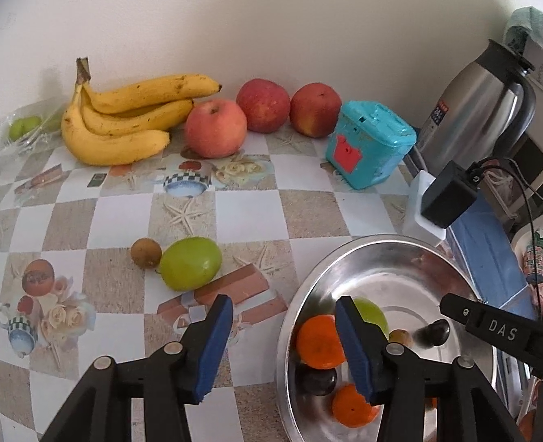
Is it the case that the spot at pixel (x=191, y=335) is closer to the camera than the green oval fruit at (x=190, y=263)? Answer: Yes
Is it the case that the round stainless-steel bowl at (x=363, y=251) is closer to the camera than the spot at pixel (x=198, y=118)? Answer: Yes
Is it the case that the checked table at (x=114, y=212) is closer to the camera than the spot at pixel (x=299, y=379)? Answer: No
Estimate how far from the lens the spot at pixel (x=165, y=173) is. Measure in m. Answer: 0.256
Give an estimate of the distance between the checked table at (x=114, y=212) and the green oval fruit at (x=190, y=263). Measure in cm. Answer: 11.7
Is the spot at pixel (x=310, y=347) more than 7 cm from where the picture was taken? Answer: Yes
